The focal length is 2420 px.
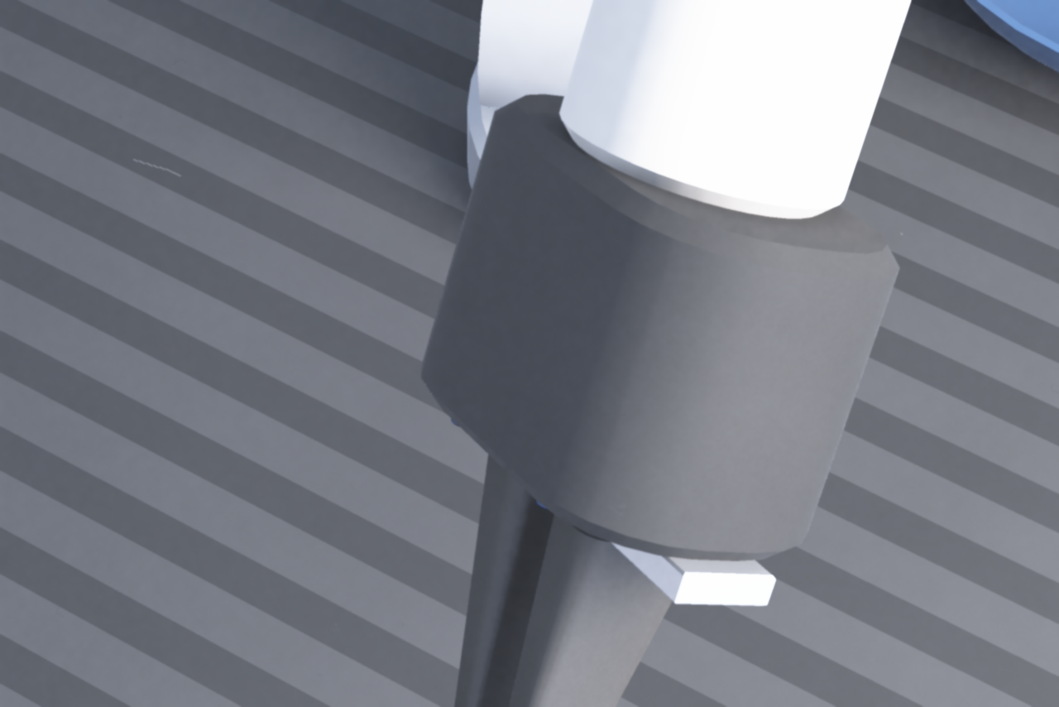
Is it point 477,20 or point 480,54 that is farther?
point 477,20

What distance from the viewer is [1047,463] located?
756mm

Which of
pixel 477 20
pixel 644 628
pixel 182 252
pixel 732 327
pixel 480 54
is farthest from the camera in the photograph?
pixel 477 20

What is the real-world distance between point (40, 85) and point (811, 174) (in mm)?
473

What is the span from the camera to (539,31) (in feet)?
2.316

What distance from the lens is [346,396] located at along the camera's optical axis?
2.500 feet

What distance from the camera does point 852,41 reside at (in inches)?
15.95

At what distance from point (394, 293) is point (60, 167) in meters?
0.123

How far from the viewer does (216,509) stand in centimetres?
73.8

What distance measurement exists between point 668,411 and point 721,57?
5.9 centimetres

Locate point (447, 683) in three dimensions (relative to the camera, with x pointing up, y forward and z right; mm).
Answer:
(-96, 707, -24)

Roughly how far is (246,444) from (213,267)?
6.9 cm

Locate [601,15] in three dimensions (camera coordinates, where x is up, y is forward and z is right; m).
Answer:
(0.058, 0.416, 0.012)

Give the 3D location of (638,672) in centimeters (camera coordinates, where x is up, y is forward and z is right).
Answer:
(-9.4, 71.1, 3.2)

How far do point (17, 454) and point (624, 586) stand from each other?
0.354 metres

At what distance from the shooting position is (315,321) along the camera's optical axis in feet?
2.551

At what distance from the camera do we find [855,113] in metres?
0.414

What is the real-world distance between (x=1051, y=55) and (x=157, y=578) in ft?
1.092

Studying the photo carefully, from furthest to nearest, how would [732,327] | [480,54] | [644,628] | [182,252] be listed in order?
[182,252] > [480,54] > [644,628] > [732,327]

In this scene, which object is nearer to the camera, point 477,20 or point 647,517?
point 647,517

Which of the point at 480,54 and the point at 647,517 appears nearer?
the point at 647,517

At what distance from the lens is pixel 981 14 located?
804mm

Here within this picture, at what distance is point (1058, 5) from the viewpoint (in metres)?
0.858
